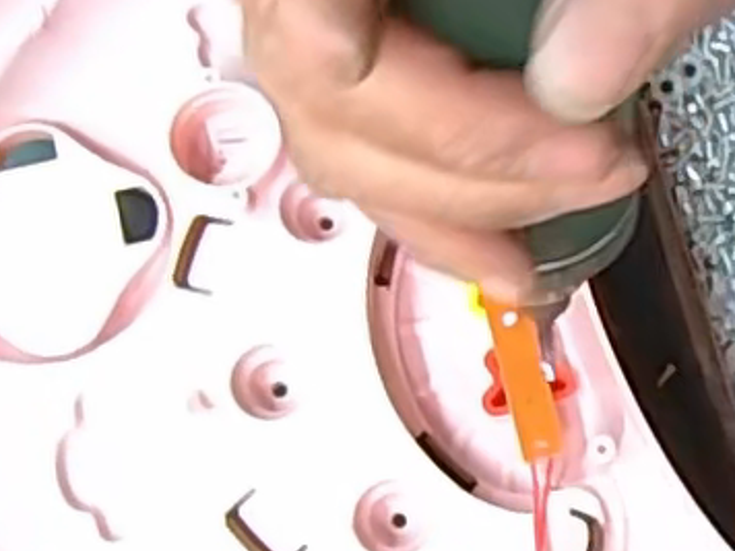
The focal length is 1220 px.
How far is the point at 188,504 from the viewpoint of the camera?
0.333 meters

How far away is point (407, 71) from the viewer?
0.175 metres

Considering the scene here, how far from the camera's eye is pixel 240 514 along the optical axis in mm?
331

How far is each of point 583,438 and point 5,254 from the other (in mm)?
168

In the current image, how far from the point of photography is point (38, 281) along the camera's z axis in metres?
0.356

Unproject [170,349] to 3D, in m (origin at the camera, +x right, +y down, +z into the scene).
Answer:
(-0.052, 0.020, 0.345)

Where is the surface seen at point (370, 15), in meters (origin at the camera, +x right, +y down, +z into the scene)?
(0.001, -0.032, 0.151)

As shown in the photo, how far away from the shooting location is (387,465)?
33.8 centimetres

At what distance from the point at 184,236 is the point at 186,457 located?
0.061 meters

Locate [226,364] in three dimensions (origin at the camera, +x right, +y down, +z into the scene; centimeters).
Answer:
(-3.7, 2.4, 34.2)

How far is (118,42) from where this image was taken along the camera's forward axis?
1.233ft

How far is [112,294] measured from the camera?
1.158 ft

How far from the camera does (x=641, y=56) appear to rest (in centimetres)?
15.7

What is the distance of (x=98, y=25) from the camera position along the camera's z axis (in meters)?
0.372

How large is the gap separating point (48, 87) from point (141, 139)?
2.9cm
